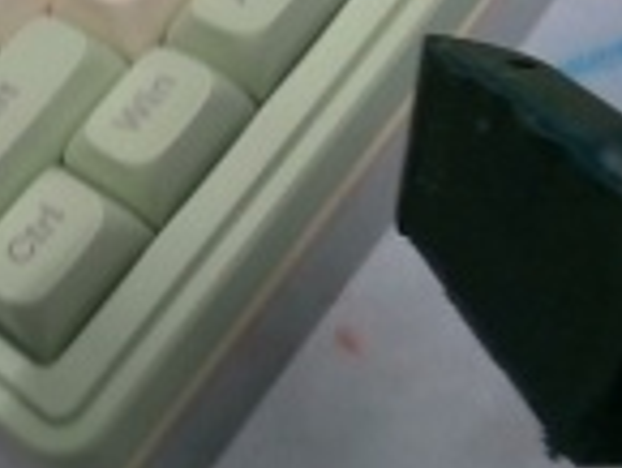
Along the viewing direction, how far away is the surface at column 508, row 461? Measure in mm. 132 mm.
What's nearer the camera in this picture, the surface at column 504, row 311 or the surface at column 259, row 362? The surface at column 504, row 311.
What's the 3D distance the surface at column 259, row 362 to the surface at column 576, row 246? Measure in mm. 61 mm.
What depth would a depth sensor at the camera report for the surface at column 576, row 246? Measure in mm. 88 mm.
